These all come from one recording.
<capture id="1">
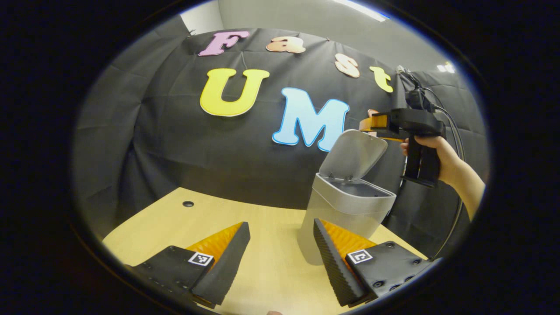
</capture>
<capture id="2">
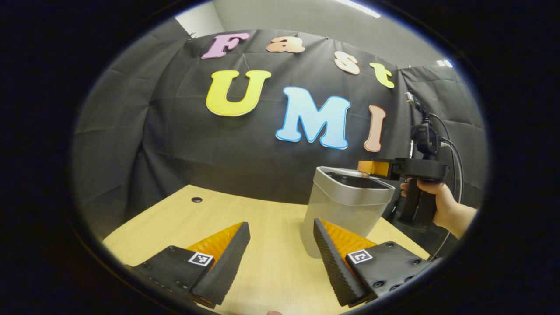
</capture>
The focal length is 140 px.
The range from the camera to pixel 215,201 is 64 cm.
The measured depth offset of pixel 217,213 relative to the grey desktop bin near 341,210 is 25 cm.
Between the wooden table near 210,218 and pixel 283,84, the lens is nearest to the wooden table near 210,218.
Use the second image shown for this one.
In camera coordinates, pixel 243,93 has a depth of 67 cm.
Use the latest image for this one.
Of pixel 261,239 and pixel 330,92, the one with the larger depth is pixel 330,92.
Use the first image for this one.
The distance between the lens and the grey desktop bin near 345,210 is 27 cm.
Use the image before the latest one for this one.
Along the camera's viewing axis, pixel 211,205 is 61 cm out.
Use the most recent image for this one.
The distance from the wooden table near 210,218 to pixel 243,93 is 72 cm.
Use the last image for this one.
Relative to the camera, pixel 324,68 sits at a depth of 67 cm.
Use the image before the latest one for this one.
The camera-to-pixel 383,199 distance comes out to 27 cm.
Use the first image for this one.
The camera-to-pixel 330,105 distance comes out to 69 cm.
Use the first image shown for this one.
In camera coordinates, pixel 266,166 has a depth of 71 cm.
